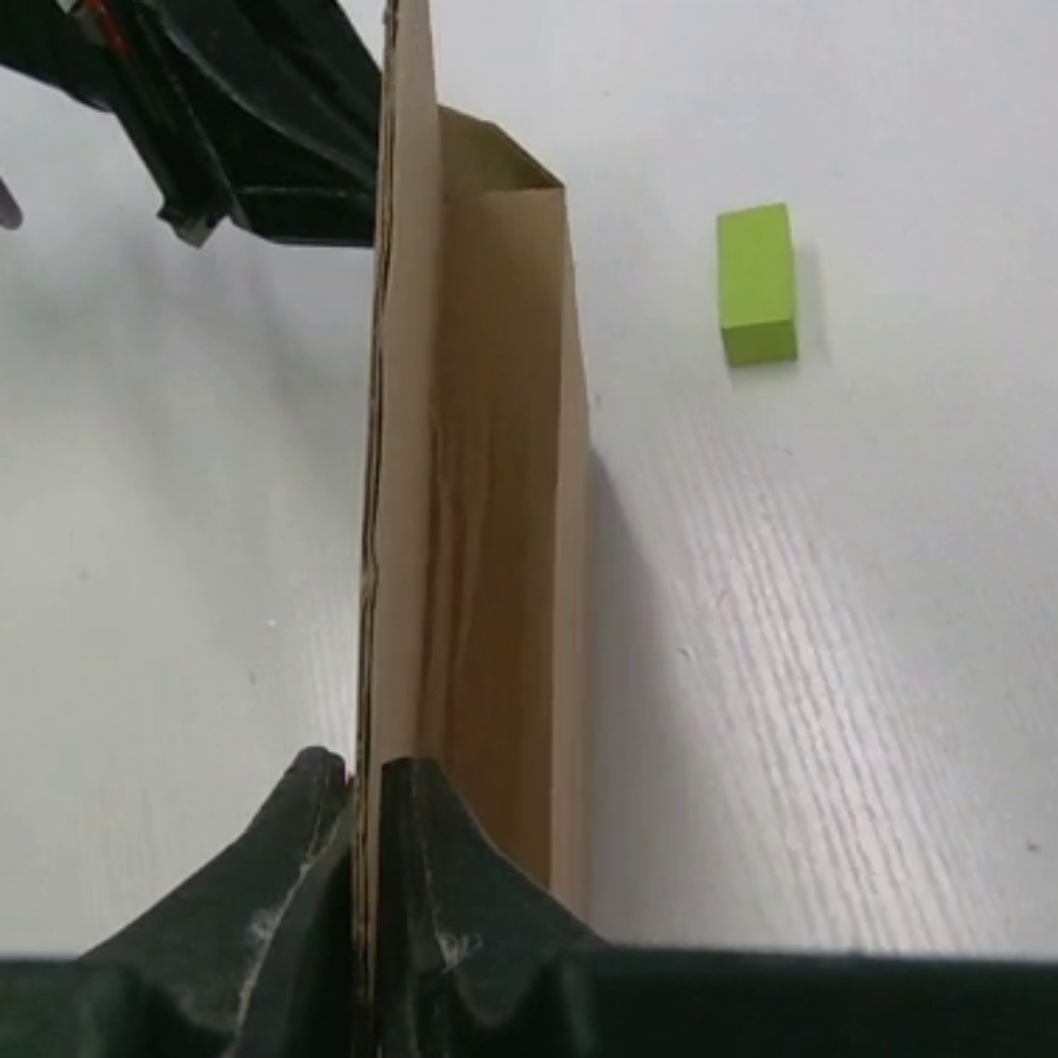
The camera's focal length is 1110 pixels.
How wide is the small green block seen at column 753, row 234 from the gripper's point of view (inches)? ~1.0 inches
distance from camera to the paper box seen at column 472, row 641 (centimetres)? ~21.7 centimetres
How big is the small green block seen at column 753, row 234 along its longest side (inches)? ~2.1 inches
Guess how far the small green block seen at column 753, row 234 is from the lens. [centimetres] ~38.8 centimetres
